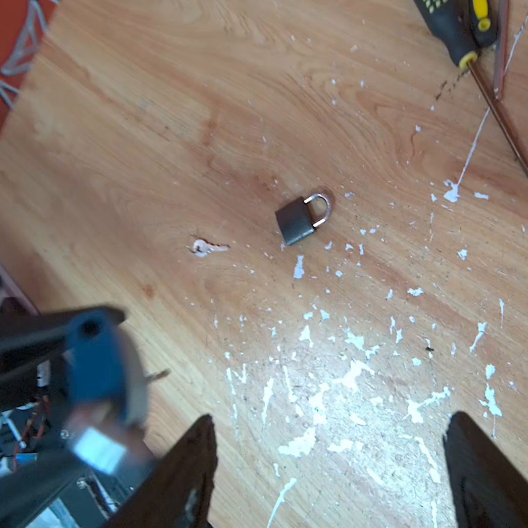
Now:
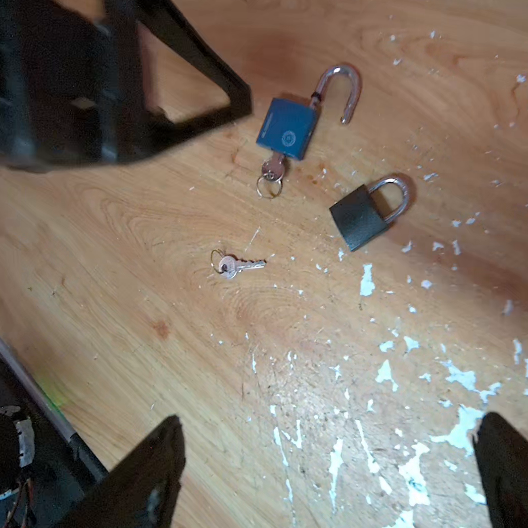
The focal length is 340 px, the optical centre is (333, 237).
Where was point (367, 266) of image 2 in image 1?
[300, 256]
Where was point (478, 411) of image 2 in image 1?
[364, 364]
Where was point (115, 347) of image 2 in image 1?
[112, 302]
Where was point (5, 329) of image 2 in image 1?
[23, 280]
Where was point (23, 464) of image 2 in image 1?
[41, 384]
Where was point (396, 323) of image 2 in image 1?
[316, 299]
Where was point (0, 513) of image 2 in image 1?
[22, 420]
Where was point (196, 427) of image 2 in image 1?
[172, 365]
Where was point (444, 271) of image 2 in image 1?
[351, 265]
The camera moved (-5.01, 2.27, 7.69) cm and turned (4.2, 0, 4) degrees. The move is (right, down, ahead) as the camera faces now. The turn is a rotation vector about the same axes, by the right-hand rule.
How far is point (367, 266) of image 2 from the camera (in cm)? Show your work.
Same point in image 1: (300, 256)
Lens distortion: small
With the camera's turn undone = (300, 256) rotated by (-4.2, 0, -4) degrees = (302, 283)
Parallax in x = 302 - 367 = -65 px
Pixels from centre = 302 - 333 = -31 px
Depth = (focal length * move right - pixels from centre * move ahead) / parallax = (340 * (-5.01) - (-31) * 7.69) / (-65) = (-1703.4 - (-238.39)) / (-65) = -1465.01 / (-65) = 22.5 cm
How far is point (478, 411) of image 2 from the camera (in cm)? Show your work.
Same point in image 1: (364, 364)
Lens distortion: small, but non-square pixels can throw off triangulation
Depth by eye: about 19.1 cm
